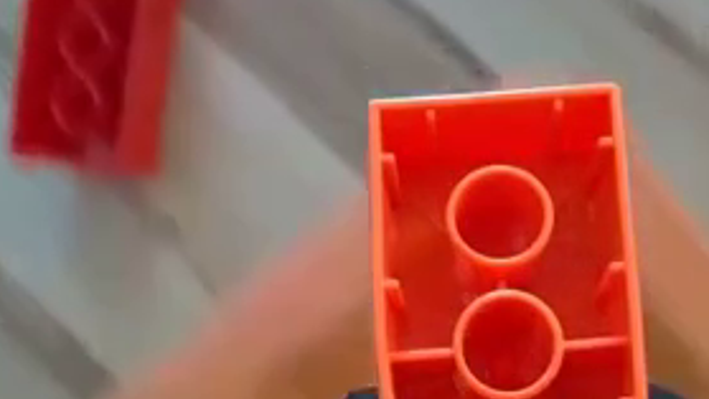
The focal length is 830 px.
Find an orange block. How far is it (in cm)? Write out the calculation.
Position in the image: (512, 372)
Endpoints: (376, 375), (643, 356)
Span in pixels = sqrt((643 - 376)^2 + (375 - 356)^2) = 268 px
Physical span ≈ 3.0 cm
Distance from the camera = focal length * physical span / span in pixels = 830 * 3.0 / 268 = 9.3 cm
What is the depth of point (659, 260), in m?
0.212
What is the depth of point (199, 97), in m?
0.226
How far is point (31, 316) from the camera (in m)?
0.235
